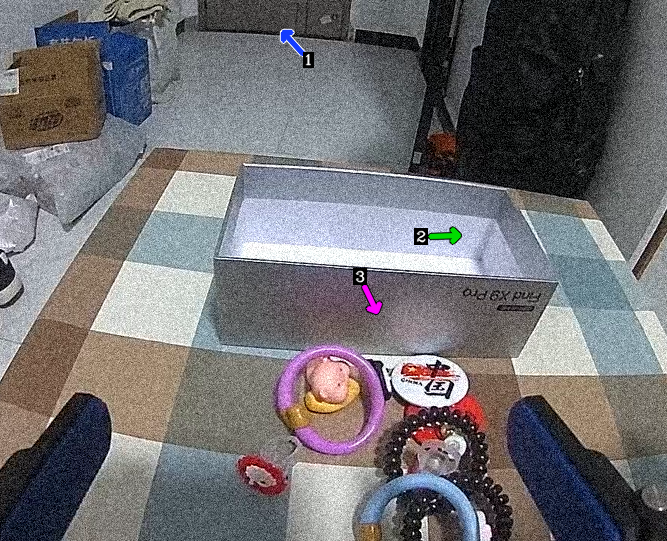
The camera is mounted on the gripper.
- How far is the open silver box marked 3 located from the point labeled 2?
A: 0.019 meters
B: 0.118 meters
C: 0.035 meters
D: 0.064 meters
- B
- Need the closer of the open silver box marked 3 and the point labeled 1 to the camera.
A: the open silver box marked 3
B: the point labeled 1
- A
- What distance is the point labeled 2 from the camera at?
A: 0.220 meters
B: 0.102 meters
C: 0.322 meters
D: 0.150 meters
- C
